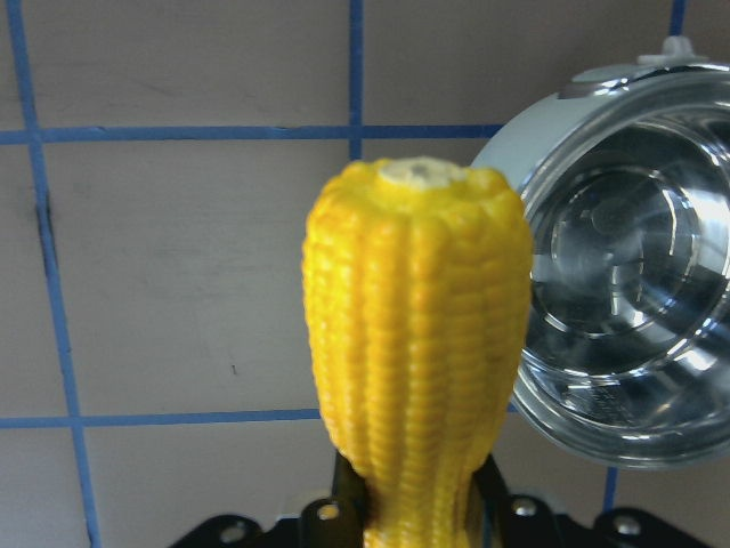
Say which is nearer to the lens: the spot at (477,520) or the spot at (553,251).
The spot at (477,520)

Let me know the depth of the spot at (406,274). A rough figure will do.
~10 cm

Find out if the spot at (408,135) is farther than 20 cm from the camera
Yes

